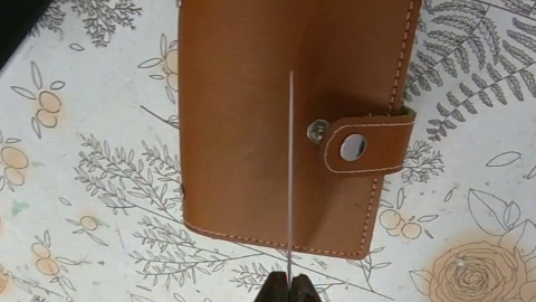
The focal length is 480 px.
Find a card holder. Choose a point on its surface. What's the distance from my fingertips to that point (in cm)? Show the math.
Where the fingertips would meet: pixel (290, 283), depth ≈ 14.9 cm
Card holder: pixel (279, 16), depth ≈ 14.5 cm
Ahead = object depth - fingertip depth = 14.5 - 14.9 = -0.4 cm
Right of the fingertips ≈ -0.3 cm
Down from the fingertips ≈ -8.1 cm
Straight-line distance = √(ahead² + right² + down²) = √((-0.4)² + (-0.3)² + (-8.1)²) = 8.1 cm
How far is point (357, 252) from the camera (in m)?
0.191
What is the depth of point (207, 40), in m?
0.151
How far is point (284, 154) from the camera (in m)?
0.164
